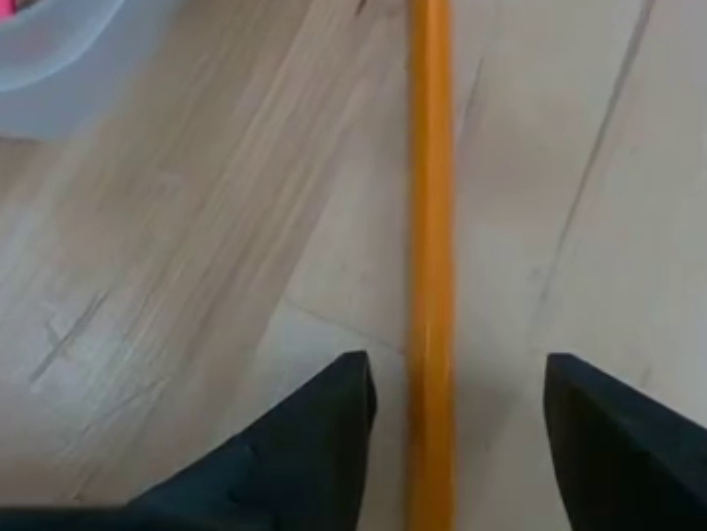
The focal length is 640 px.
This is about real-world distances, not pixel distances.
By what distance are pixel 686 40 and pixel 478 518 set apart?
8.6 cm

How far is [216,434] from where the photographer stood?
0.091 m

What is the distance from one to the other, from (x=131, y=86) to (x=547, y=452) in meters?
0.083

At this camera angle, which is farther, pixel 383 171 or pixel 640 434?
pixel 383 171

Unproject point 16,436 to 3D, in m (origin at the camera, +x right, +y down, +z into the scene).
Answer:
(-0.045, 0.023, 0.088)

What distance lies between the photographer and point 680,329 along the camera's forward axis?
3.90 inches

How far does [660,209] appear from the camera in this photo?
0.102 metres

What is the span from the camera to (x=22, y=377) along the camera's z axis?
0.089m

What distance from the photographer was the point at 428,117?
0.099m

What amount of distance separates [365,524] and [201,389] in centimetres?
3.0

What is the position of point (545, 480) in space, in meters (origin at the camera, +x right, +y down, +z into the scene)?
(0.029, 0.032, 0.094)

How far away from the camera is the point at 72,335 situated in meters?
0.090

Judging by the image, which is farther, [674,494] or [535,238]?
[535,238]

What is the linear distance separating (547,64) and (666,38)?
0.022 m

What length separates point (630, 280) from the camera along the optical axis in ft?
0.327

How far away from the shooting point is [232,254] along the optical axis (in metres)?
0.095

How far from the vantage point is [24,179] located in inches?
3.66

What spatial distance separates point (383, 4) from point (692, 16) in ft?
0.176

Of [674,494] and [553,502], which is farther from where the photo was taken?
[553,502]

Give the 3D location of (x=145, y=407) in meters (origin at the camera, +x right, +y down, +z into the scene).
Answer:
(-0.029, 0.020, 0.090)
